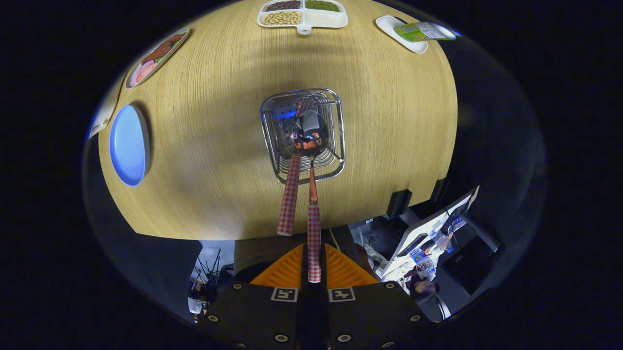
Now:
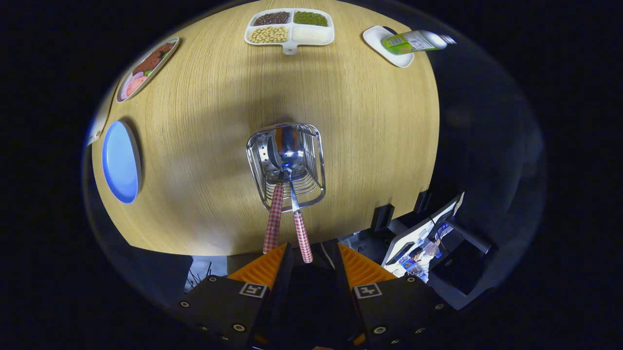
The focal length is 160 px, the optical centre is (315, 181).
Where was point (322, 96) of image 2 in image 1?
[339, 74]
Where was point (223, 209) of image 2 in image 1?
[234, 190]
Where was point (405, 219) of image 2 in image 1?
[418, 210]
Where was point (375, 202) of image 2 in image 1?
[393, 186]
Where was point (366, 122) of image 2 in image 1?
[385, 102]
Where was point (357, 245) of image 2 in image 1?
[368, 234]
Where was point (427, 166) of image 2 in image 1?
[444, 152]
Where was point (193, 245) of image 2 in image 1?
[201, 229]
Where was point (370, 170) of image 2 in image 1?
[389, 152]
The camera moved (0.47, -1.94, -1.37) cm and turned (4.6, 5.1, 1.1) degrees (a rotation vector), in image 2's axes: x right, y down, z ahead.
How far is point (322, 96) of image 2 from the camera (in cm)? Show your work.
Same point in image 1: (339, 74)
Lens distortion: too large to triangulate
Estimated depth ~ 22.8 cm
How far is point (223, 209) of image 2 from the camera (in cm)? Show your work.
Same point in image 1: (234, 190)
Lens distortion: too large to triangulate
Estimated depth ~ 26.3 cm
